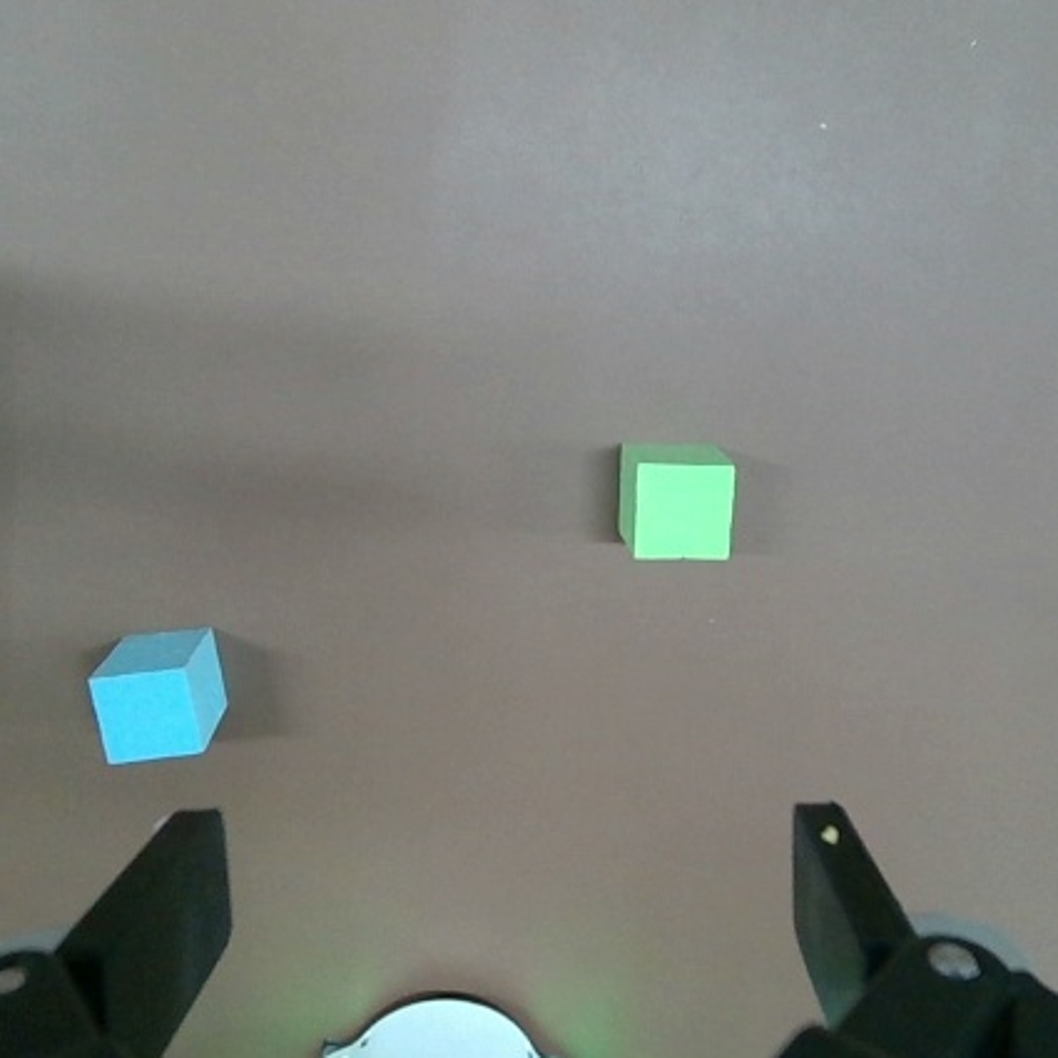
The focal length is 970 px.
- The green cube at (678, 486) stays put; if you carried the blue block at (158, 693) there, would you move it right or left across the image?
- right
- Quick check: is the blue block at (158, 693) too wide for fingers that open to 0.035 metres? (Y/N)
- Y
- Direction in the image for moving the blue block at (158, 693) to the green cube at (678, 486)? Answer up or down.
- up
